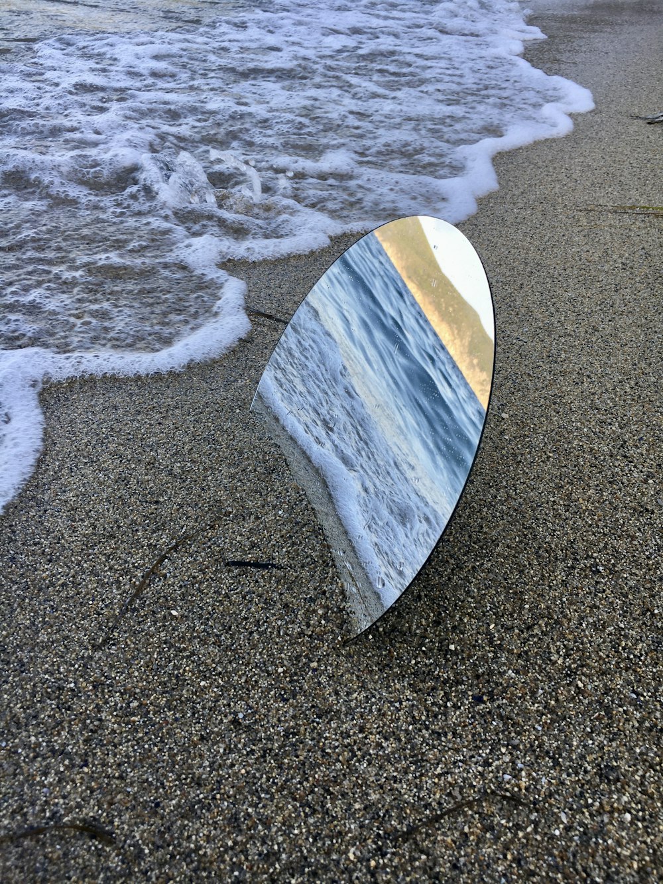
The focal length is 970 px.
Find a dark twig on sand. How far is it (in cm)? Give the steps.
Location: (455, 809)
Opposite edges: (394, 839), (514, 795)
Size in pixels = sqrt((514 - 394)**2 + (839 - 795)**2) = 128 px
Real size ~ 6.5 cm
Depth = focal length * real size / size in pixels = 970 * 6.5 / 128 = 49.3 cm
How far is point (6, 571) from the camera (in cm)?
61.2
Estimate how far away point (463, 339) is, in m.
0.55
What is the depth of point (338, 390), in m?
0.64
